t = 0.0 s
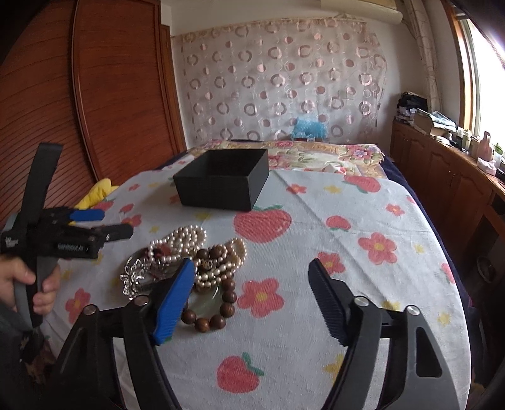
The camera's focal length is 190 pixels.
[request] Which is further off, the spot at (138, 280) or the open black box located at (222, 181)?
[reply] the open black box located at (222, 181)
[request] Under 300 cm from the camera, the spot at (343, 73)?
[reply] yes
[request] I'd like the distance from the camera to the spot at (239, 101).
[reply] approximately 190.5 cm
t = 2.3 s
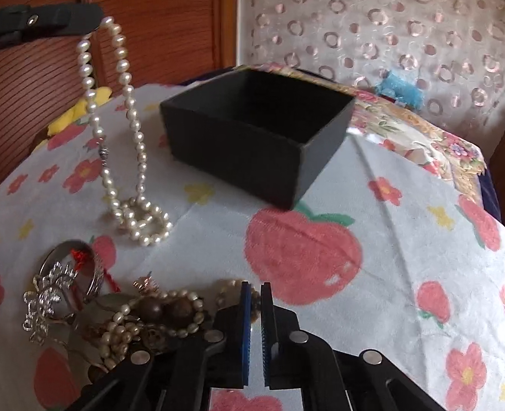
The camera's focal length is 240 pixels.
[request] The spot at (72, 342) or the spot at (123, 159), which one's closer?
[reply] the spot at (72, 342)
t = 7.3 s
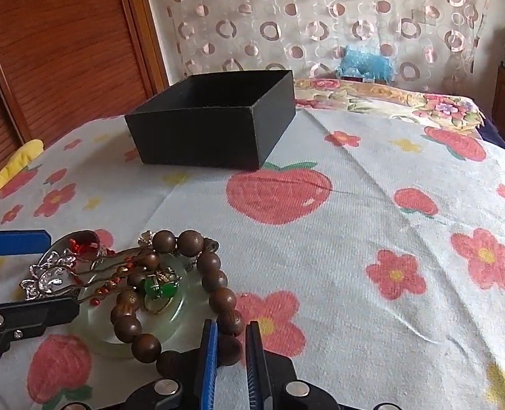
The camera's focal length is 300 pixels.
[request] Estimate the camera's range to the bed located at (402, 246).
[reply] approximately 16.6 cm
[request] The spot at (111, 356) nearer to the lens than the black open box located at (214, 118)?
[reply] yes
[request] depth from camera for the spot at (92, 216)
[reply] approximately 22.9 cm
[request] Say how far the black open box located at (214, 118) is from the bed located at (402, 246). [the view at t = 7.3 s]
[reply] approximately 16.3 cm
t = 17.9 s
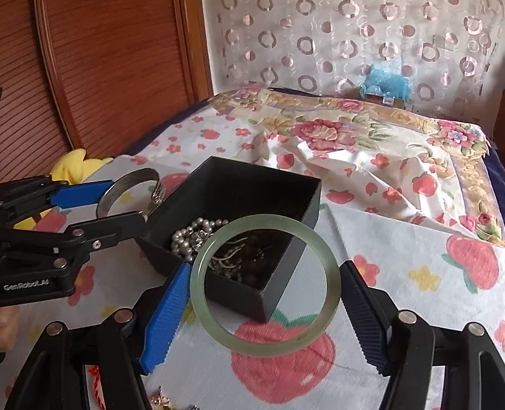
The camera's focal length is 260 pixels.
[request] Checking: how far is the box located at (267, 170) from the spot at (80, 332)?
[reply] approximately 21.5 cm
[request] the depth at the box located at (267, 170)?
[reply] approximately 25.2 cm
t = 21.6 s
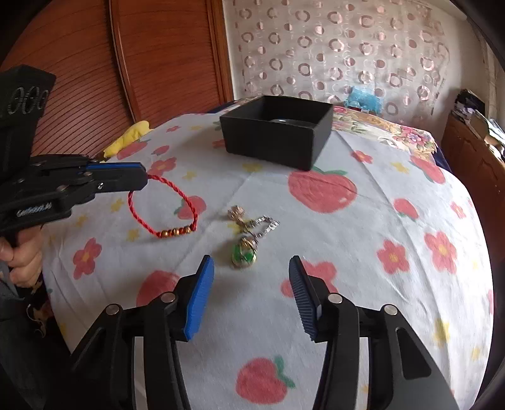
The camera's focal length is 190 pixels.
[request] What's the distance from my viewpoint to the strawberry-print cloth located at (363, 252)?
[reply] approximately 14.4 cm
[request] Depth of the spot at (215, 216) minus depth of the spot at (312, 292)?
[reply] approximately 10.9 cm
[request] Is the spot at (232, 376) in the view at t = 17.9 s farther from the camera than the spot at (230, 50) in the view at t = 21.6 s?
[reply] no
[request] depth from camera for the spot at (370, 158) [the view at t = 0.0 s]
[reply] approximately 108.8 cm
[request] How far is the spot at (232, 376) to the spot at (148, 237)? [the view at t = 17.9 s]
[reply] approximately 13.9 cm
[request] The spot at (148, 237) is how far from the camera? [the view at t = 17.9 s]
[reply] approximately 22.1 cm
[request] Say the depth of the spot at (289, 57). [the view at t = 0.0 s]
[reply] approximately 149.9 cm
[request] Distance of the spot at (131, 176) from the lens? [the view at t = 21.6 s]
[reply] approximately 12.6 cm
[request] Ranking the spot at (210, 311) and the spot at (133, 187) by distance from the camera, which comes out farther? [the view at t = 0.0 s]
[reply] the spot at (133, 187)
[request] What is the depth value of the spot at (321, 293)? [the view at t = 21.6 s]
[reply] approximately 8.1 cm
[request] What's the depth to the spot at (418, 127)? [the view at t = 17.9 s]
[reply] approximately 96.4 cm
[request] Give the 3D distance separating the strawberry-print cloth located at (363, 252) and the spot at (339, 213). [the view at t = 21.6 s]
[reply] approximately 4.7 cm
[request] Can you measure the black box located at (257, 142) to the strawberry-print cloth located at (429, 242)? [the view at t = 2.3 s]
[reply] approximately 15.7 cm
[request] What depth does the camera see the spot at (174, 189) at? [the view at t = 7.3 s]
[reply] approximately 23.9 cm
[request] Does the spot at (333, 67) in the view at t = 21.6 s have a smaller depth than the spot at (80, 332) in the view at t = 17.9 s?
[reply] no
